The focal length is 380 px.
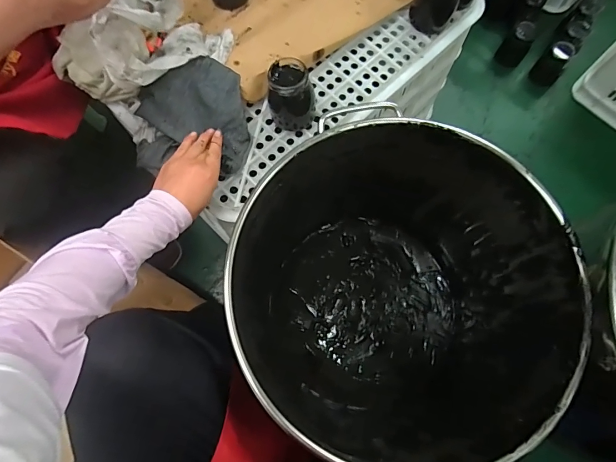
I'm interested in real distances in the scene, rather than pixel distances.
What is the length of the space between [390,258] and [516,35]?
61.8cm

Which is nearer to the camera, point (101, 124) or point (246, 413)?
point (246, 413)

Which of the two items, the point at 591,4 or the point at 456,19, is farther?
the point at 591,4

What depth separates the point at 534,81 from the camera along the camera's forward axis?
0.943 m

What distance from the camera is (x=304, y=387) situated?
72.6cm

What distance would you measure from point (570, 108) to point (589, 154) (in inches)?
5.10

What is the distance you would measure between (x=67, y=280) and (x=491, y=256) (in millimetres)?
578

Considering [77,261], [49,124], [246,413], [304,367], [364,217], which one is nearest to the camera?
[77,261]

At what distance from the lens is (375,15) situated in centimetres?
62.9

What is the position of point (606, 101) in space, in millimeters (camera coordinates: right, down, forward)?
(710, -307, 892)

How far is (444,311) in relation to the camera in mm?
788

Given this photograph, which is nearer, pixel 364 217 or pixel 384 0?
pixel 384 0

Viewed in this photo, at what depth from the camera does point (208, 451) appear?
0.402m

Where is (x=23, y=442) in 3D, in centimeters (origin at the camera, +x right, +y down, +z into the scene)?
(-16.0, 11.9, 21.7)

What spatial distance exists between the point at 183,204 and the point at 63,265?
0.494ft

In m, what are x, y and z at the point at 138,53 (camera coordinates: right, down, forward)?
(-0.253, -0.265, 0.575)

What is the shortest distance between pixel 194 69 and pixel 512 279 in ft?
1.838

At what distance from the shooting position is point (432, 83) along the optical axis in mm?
750

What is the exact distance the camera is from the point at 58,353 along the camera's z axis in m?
0.336

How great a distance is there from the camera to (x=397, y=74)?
607 millimetres

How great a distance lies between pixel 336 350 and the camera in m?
0.760

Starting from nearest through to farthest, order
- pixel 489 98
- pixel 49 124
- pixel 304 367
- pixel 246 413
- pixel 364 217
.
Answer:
pixel 246 413 < pixel 49 124 < pixel 304 367 < pixel 364 217 < pixel 489 98

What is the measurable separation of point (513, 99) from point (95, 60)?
0.896m
